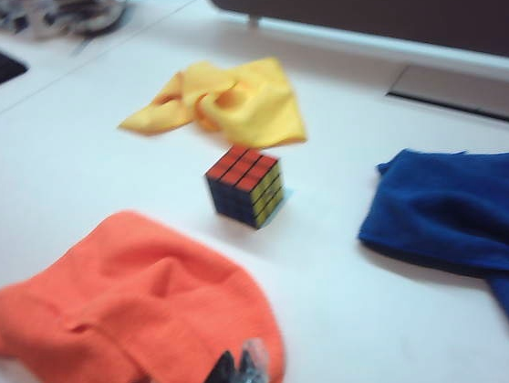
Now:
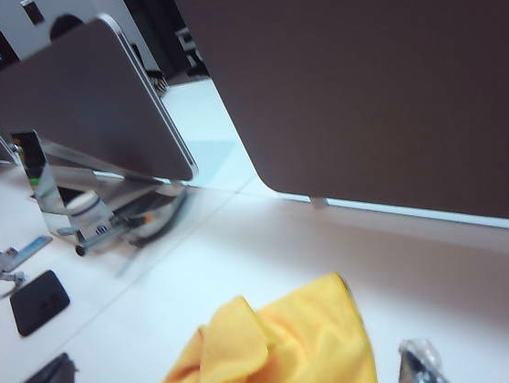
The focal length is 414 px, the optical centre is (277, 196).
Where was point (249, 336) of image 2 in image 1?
[217, 78]
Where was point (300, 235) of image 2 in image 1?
[240, 41]
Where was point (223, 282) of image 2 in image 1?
[180, 63]
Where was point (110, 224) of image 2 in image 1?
[58, 13]
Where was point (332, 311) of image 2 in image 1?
[270, 74]
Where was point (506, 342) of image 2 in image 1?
[368, 92]
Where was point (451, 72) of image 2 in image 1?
out of view
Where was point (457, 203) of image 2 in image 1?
[354, 24]
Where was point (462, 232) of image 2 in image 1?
[352, 47]
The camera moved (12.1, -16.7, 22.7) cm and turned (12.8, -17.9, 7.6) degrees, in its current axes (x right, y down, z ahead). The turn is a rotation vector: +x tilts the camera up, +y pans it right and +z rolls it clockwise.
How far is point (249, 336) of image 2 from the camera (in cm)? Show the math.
Same point in image 1: (217, 78)
Lens distortion: small
Without the rotation = (217, 78) rotated by (-12.8, 17.9, -7.6) degrees = (339, 174)
Shift in y = 174 - 336 = -162 px
Pixels from centre = 174 - 196 = -22 px
Depth = (focal length * move down - pixels from centre * move ahead) / shift = (414 * (-16.7) - (-22) * 22.7) / (-162) = (-6913.8 - (-499.4)) / (-162) = -6414.4 / (-162) = 39.6 cm
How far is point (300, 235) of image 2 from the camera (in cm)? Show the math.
Same point in image 1: (240, 41)
Lens distortion: small
Without the rotation = (240, 41) rotated by (-12.8, 17.9, -7.6) degrees = (356, 136)
Shift in y = 136 - 235 = -99 px
Pixels from centre = 136 - 196 = -60 px
Depth = (focal length * move down - pixels from centre * move ahead) / shift = (414 * (-16.7) - (-60) * 22.7) / (-99) = (-6913.8 - (-1362)) / (-99) = -5551.8 / (-99) = 56.1 cm
